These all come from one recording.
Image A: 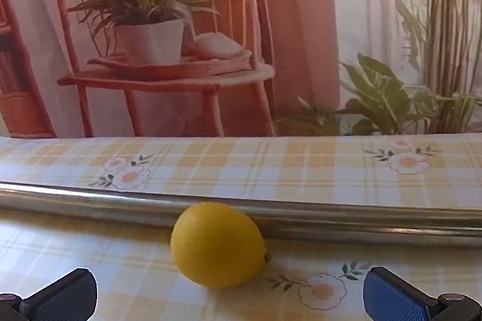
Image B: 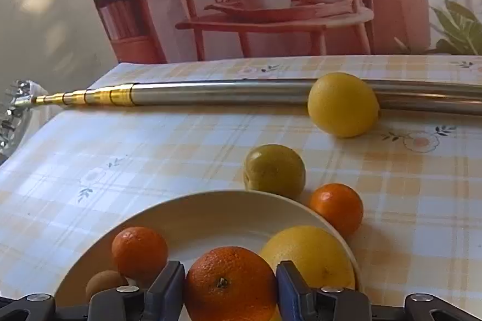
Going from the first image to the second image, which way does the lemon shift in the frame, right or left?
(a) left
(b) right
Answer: (b) right
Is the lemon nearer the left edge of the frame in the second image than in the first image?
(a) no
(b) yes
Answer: (a) no
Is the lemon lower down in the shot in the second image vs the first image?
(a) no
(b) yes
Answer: (a) no
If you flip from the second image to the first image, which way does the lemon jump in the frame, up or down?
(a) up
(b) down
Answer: (b) down
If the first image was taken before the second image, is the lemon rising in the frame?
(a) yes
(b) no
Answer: (a) yes
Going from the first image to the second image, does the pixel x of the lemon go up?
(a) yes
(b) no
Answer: (a) yes
